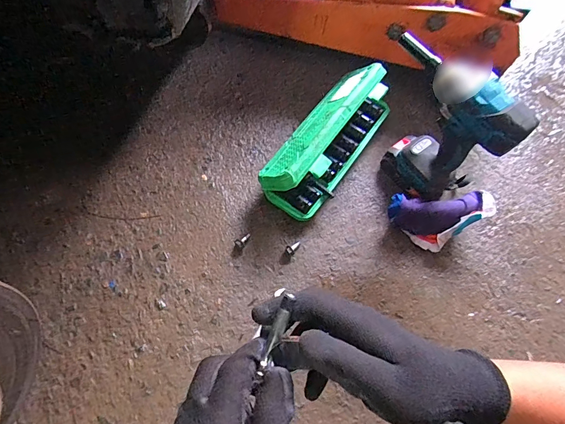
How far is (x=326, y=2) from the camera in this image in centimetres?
64.2

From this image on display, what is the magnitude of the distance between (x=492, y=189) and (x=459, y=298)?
218mm

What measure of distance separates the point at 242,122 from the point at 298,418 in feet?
1.637

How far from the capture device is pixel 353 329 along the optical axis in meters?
0.253

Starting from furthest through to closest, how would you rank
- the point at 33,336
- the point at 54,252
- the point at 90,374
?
the point at 54,252
the point at 90,374
the point at 33,336

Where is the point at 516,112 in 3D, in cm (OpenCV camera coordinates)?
(27.3, -11.6, 42.2)

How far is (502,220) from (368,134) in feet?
0.898

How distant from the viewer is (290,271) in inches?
22.72

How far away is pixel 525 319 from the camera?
1.866ft

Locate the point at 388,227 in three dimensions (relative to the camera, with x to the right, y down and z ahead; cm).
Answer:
(17.8, 2.6, 61.1)

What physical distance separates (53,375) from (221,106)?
1.686 feet

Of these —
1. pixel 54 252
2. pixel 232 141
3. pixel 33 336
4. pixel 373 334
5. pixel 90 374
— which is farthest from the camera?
pixel 232 141

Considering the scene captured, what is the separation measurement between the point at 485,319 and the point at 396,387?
1.383ft

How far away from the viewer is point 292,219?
0.610m

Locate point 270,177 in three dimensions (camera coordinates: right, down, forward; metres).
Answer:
(-0.018, -0.052, 0.545)

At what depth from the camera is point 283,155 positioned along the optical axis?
583mm

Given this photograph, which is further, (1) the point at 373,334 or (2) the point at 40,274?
(2) the point at 40,274

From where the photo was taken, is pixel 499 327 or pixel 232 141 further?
pixel 232 141

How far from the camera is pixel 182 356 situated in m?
0.525

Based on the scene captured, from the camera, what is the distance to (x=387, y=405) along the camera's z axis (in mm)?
229

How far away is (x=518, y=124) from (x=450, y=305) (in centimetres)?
29.2

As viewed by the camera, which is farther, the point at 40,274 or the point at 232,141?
the point at 232,141

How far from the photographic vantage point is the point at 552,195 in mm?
651
